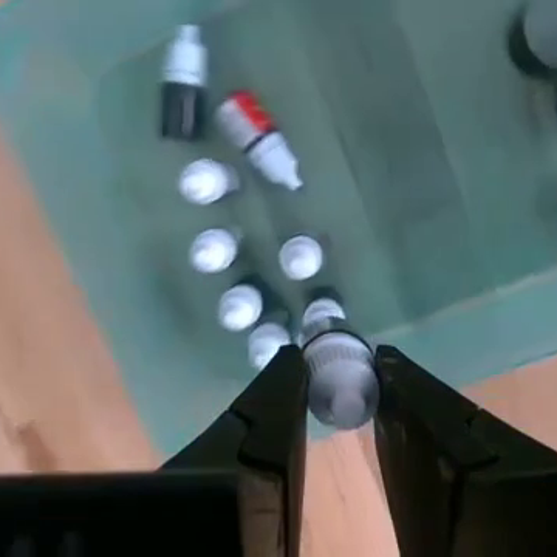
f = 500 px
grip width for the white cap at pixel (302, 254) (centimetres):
1.8
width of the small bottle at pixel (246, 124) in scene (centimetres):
1.7
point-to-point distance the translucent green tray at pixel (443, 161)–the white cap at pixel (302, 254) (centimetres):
8.2
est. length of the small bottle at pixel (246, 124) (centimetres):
4.8
